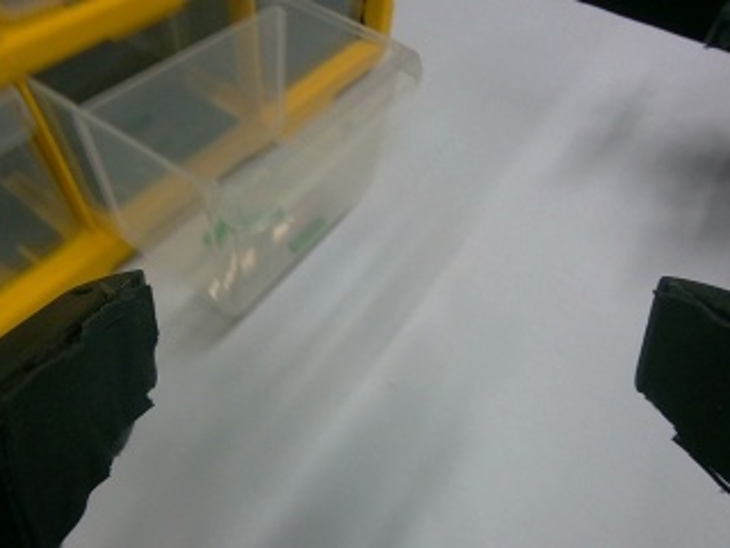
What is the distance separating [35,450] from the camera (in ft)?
0.19

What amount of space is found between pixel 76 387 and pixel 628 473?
23.1 centimetres

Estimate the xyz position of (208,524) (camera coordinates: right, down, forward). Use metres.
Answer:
(-0.060, 0.097, 0.188)

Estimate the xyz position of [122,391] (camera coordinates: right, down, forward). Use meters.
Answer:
(-0.038, 0.018, 0.076)

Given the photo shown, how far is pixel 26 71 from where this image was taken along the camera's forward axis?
167mm

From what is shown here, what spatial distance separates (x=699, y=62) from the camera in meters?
0.44

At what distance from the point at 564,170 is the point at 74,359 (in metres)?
0.33

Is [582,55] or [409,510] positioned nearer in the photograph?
[409,510]

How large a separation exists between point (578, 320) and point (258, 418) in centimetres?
17.1

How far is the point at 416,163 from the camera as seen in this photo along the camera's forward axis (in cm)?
32.6

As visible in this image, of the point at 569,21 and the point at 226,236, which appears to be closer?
the point at 226,236

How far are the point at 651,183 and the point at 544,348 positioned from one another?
6.50 inches

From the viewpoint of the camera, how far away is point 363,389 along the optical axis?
0.23 m

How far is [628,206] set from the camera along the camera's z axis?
32.2 centimetres

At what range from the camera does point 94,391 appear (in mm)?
69

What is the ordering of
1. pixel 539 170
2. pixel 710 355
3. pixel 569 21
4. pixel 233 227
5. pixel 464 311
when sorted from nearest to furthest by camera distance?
1. pixel 710 355
2. pixel 233 227
3. pixel 464 311
4. pixel 539 170
5. pixel 569 21

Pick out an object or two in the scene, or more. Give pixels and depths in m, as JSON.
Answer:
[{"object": "drawer", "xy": [231, 147], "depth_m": 0.267}]

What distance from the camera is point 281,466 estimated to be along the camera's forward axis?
20.4 centimetres
